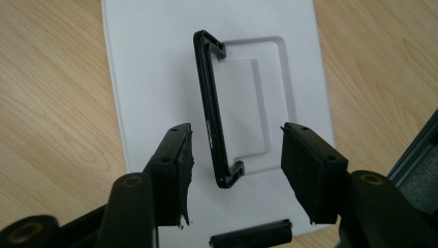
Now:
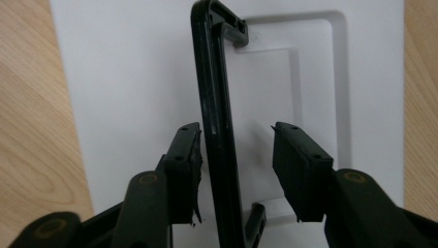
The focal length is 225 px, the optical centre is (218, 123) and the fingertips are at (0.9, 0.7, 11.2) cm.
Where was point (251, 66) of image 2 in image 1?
[229, 71]
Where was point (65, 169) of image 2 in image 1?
[104, 146]
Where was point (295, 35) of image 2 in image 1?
[255, 51]
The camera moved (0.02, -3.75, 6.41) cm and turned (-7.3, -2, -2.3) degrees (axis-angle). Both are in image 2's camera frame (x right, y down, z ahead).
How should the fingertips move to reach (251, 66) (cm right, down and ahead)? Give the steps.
Same point in image 1: (229, 71)
Lens distortion: small
With the camera's turn undone = (229, 71) rotated by (7.3, 2, 2.3) degrees = (240, 40)
Shift in y = 40 − 66 = -26 px
Pixels from centre = 40 − 123 = -83 px
Depth = (focal length × move down − pixels from centre × move ahead) ÷ shift = (225 × (-3.75) − (-83) × 6.41) ÷ (-26) = (-843.75 − (-532.03)) ÷ (-26) = -311.72 ÷ (-26) = 12.0 cm
Right of the camera = (x − centre x) × depth ÷ focal length = (251 − 218) × 12.0 ÷ 225 = 1.8 cm
Down from the camera = (y − centre y) × depth ÷ focal length = (66 − 123) × 12.0 ÷ 225 = -3.0 cm
Offset = (right, down, depth) − fingertips = (1.8, -3.0, 12.0) − (0.9, 0.7, 11.2) = (0.9, -3.7, 0.8) cm
Would the fingertips close on that exact spot? no
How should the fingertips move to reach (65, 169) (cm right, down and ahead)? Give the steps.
Same point in image 1: (104, 146)
Lens distortion: small
With the camera's turn undone = (104, 146) rotated by (7.3, 2, 2.3) degrees = (114, 113)
Shift in y = 113 − 169 = -56 px
Pixels from centre = 113 − 123 = -10 px
Depth = (focal length × move down − pixels from centre × move ahead) ÷ shift = (225 × (-3.75) − (-10) × 6.41) ÷ (-56) = (-843.75 − (-64.1)) ÷ (-56) = -779.65 ÷ (-56) = 13.9 cm
Right of the camera = (x − centre x) × depth ÷ focal length = (65 − 218) × 13.9 ÷ 225 = -9.5 cm
Down from the camera = (y − centre y) × depth ÷ focal length = (169 − 123) × 13.9 ÷ 225 = 2.8 cm
Offset = (right, down, depth) − fingertips = (-9.5, 2.8, 13.9) − (0.9, 0.7, 11.2) = (-10.4, 2.1, 2.7) cm
Would the fingertips close on that exact spot? no
